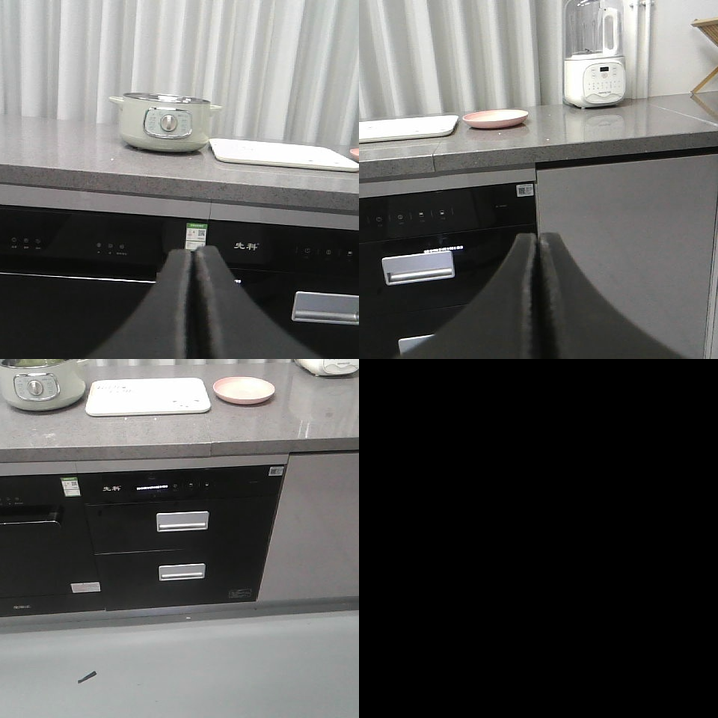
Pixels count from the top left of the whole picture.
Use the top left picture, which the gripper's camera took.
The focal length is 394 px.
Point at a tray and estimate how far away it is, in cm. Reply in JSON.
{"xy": [284, 154], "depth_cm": 112.1}
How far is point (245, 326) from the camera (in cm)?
7.5
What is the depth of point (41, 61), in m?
1.398
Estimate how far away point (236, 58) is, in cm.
139.7
